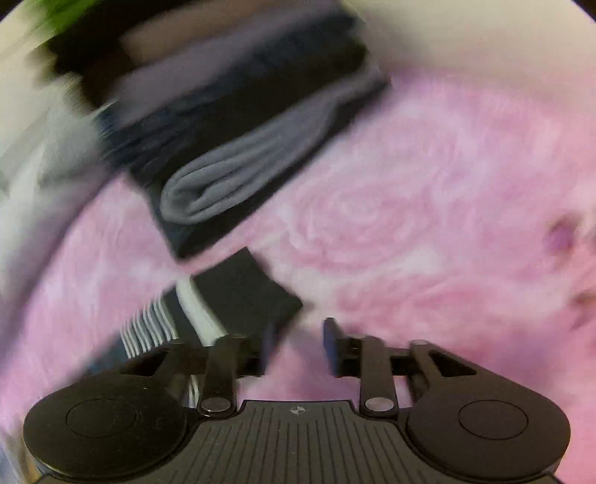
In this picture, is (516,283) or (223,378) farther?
(516,283)

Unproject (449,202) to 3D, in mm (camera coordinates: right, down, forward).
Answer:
(120, -45, 197)

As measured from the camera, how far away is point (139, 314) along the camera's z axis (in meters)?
0.221

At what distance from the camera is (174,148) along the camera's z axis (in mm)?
205

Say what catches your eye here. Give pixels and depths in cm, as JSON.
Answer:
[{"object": "bedspread", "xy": [428, 223], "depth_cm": 19.3}]

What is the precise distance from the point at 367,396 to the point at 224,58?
0.773 feet

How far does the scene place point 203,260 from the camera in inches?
9.27

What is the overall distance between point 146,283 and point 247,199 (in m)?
0.130

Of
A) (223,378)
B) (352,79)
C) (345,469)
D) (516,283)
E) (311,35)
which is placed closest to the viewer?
(345,469)

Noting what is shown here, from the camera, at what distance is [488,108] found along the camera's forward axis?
24.7 centimetres

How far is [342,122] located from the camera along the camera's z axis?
26.7cm

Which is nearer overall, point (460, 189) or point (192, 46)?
point (192, 46)

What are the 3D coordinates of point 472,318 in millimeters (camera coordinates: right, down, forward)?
(111, 39, 151)

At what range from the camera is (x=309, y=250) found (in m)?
0.211

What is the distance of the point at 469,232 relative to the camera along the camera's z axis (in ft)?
0.591

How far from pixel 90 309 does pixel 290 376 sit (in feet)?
0.818

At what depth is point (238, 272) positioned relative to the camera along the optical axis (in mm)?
205

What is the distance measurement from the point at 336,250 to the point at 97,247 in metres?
0.315
